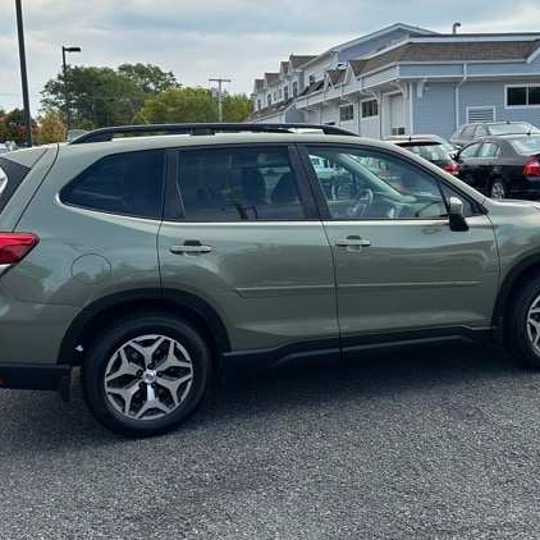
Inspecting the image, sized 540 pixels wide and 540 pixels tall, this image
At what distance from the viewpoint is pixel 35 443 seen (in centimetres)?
402

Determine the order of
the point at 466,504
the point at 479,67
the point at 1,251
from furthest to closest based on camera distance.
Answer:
the point at 479,67, the point at 1,251, the point at 466,504

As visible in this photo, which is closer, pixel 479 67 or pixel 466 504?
pixel 466 504

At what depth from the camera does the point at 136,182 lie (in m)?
4.00

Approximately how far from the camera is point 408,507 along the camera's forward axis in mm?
3114

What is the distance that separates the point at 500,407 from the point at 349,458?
1.09 metres

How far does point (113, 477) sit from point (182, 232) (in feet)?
4.34

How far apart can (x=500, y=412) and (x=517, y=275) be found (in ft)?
3.12

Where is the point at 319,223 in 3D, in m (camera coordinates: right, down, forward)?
(0.30, -0.28, 4.12)

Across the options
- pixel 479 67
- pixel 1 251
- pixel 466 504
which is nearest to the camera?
pixel 466 504

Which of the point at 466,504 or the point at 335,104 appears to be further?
the point at 335,104

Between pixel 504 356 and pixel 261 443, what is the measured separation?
2.11 metres

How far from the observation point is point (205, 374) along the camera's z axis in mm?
4005

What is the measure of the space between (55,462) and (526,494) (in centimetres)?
238

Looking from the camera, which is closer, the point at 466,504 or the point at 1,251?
the point at 466,504

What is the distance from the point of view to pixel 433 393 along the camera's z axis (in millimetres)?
4349

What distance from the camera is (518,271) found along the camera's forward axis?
4.44 metres

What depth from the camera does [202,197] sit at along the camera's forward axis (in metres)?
4.05

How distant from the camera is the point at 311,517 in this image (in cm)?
310

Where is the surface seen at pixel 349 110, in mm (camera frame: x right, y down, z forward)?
(4429, -8834, 37407)

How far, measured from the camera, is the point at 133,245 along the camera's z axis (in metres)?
3.82

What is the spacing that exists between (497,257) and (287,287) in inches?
55.9

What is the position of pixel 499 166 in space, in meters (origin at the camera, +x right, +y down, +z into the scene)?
(4.53, -2.03, 13.19)
